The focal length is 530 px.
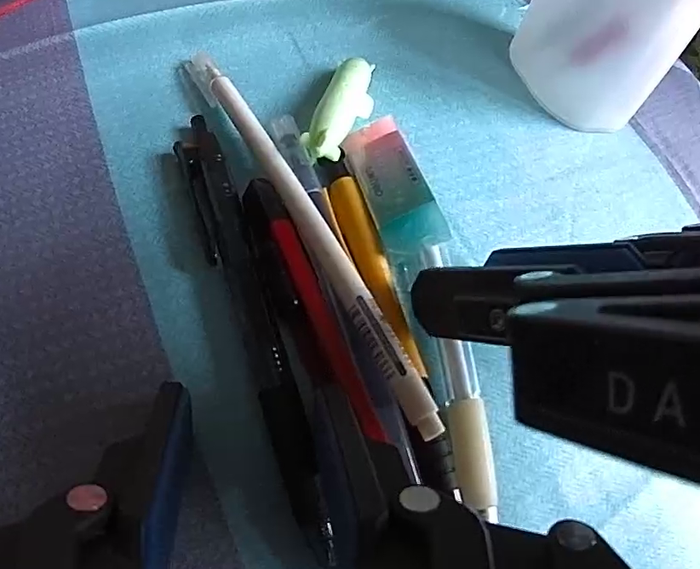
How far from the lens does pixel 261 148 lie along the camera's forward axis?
15.3cm

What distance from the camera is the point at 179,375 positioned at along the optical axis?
0.127 metres

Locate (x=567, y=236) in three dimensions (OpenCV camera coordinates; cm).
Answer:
(8.4, -1.8, 18.9)

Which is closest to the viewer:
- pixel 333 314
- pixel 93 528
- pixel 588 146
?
pixel 93 528

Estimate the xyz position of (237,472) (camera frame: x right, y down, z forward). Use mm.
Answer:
(-26, 46, 120)

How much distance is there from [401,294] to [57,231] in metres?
0.103

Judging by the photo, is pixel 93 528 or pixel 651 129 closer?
pixel 93 528

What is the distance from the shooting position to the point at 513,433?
14.4 centimetres

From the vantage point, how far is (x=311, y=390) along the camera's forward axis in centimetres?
13.0

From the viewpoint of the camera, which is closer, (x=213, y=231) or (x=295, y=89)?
(x=213, y=231)

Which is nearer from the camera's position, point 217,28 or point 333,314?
point 333,314

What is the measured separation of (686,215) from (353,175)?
0.589 ft

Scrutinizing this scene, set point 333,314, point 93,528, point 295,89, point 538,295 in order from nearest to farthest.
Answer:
point 93,528 < point 538,295 < point 333,314 < point 295,89

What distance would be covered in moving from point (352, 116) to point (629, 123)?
0.565 ft

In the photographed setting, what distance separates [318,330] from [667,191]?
0.202 metres

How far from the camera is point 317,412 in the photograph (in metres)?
0.112

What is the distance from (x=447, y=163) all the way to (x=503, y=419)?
0.310 ft

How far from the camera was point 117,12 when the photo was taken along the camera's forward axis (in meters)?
0.186

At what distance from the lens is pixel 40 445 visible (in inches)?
4.23

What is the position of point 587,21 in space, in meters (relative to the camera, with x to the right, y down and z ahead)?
(0.105, -0.107, 0.185)

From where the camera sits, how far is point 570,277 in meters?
0.099

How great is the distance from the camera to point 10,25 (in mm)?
170

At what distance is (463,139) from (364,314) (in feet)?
0.332
